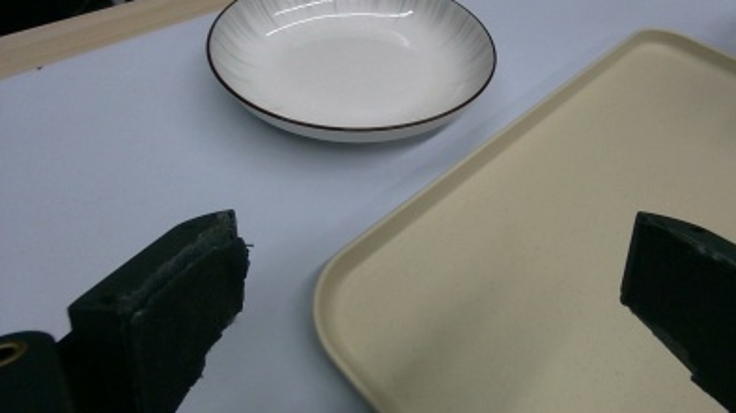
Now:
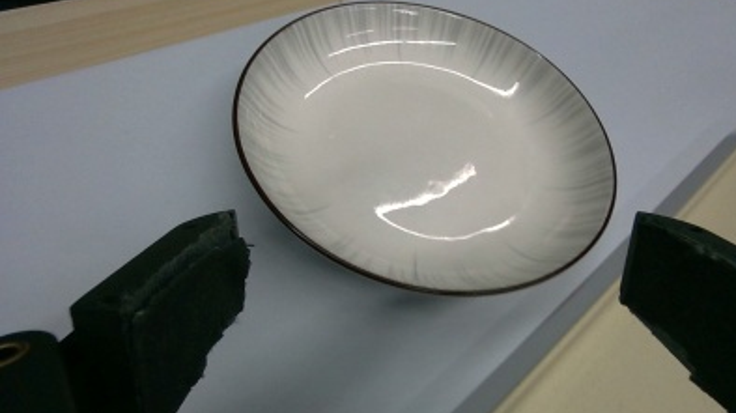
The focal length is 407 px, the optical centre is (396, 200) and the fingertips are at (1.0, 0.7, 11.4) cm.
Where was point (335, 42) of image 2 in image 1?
[282, 6]
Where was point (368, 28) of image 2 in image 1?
out of view
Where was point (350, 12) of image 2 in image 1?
out of view
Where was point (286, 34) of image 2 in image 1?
[244, 1]
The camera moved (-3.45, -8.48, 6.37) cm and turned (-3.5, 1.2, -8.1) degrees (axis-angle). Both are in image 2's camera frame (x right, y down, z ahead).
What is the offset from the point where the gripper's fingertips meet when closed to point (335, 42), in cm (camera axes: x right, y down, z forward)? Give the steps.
Same point in image 1: (282, 6)
Lens distortion: small
Corrected for the turn = (282, 6) rotated by (3.5, -1.2, 8.1) degrees = (300, -42)
Shift in y = -42 - 42 = -84 px
Pixels from centre = -42 - 200 = -242 px
Depth = (focal length * move down - pixels from centre * move ahead) / shift = (407 * (-8.48) - (-242) * 6.37) / (-84) = (-3451.36 - (-1541.54)) / (-84) = -1909.82 / (-84) = 22.7 cm
Right of the camera = (x - centre x) * depth / focal length = (335 - 396) * 22.7 / 407 = -3.4 cm
Down from the camera = (y - centre y) * depth / focal length = (42 - 200) * 22.7 / 407 = -8.8 cm
From the fingertips = (right, down, depth) - fingertips = (-3.4, -8.8, 22.7) - (1.0, 0.7, 11.4) = (-4.4, -9.5, 11.3) cm
If I closed now, would that point be between the fingertips? no
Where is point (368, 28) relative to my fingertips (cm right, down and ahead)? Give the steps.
Same point in image 1: out of view, so can't triangulate
Depth by eye ~ 23.7 cm
Right of the camera = (x - centre x) * depth / focal length = (368 - 396) * 23.7 / 407 = -1.6 cm
Down from the camera = (y - centre y) * depth / focal length = (28 - 200) * 23.7 / 407 = -10.0 cm
From the fingertips = (right, down, depth) - fingertips = (-1.6, -10.0, 23.7) - (1.0, 0.7, 11.4) = (-2.6, -10.7, 12.3) cm
If I closed now, would that point be between the fingertips? no
